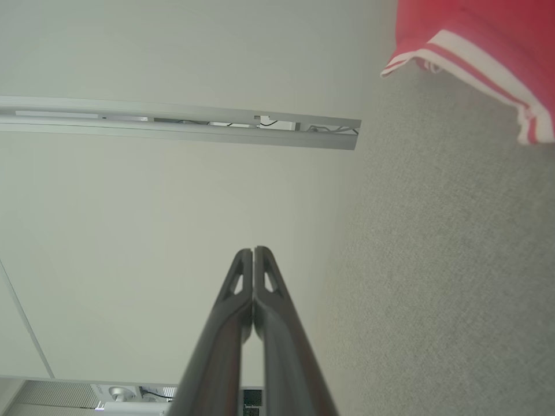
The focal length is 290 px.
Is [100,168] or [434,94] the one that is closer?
[434,94]

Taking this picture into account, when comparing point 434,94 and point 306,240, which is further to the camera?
point 306,240

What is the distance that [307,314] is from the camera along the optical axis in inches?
37.19

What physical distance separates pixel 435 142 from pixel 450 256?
0.086 m

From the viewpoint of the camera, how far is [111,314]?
880 millimetres

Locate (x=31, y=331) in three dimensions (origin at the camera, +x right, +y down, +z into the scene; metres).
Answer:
(-0.861, 0.430, 0.878)

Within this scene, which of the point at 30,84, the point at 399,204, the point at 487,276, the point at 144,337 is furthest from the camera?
the point at 144,337

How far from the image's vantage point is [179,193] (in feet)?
2.419

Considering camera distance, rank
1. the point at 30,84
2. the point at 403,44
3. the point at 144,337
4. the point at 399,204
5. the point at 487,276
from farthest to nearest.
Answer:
1. the point at 144,337
2. the point at 30,84
3. the point at 399,204
4. the point at 403,44
5. the point at 487,276

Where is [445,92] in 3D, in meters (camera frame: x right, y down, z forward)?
(0.120, -0.083, 0.222)

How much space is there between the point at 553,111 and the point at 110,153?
765 millimetres

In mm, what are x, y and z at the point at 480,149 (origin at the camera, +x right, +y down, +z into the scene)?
(121, -35, 185)

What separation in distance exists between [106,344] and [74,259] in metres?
0.367

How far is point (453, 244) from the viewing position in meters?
0.196

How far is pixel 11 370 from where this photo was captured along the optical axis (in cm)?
94.3

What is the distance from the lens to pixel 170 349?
969mm

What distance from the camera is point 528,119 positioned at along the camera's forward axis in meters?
0.139

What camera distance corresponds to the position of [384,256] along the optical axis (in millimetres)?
283

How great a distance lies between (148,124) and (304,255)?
21.41 inches

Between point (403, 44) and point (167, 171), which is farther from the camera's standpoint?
point (167, 171)

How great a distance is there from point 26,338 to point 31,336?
21 millimetres

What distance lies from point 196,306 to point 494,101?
2.980 feet

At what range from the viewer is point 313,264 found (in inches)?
34.10
